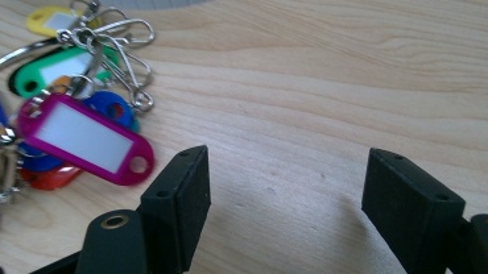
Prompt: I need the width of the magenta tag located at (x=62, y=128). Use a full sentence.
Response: Edge to edge, the magenta tag located at (x=62, y=128) spans 0.021 m.

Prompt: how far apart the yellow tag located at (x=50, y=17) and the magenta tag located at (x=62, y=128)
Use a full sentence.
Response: The actual distance between the yellow tag located at (x=50, y=17) and the magenta tag located at (x=62, y=128) is close to 0.113 m.

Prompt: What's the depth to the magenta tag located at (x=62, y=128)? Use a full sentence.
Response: The camera is separated from the magenta tag located at (x=62, y=128) by 0.101 m.

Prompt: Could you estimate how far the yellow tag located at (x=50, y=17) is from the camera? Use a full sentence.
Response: From the viewpoint of this photo, the yellow tag located at (x=50, y=17) is 0.168 m away.

